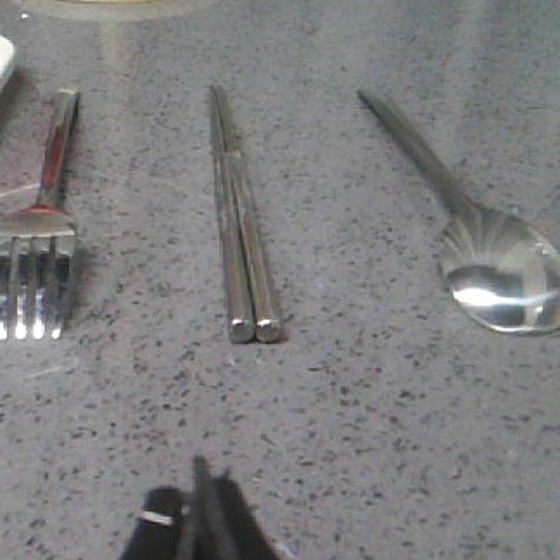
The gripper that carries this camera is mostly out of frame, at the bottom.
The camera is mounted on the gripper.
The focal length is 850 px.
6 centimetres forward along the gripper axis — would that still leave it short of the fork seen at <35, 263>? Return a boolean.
true
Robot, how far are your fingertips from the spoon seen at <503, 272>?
about 0.179 metres
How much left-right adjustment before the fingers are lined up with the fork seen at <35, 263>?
0.047 metres left
